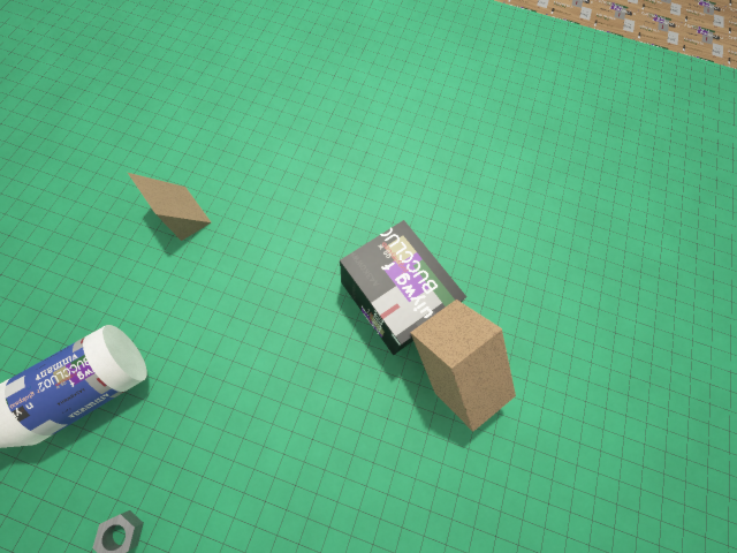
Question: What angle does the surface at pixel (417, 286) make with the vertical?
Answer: 90°

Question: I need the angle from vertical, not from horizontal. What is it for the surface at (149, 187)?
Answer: 32°

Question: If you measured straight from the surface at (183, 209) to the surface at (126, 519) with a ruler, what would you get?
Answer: 10.1 inches

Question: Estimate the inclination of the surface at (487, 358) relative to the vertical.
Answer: 40°

